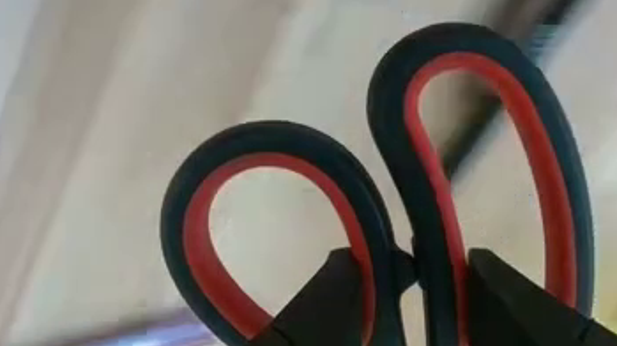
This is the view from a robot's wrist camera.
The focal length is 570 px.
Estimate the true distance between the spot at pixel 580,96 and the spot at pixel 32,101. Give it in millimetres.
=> Approx. 197 millimetres
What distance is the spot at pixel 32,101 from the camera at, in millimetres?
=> Approx. 197 millimetres
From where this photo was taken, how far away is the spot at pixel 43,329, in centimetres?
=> Approx. 21.5 centimetres
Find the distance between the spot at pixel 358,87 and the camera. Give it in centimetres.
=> Approx. 20.6 centimetres
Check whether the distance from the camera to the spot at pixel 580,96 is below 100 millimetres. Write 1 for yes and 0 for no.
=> 0
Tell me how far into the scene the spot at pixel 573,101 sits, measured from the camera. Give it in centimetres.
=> Approx. 21.6 centimetres
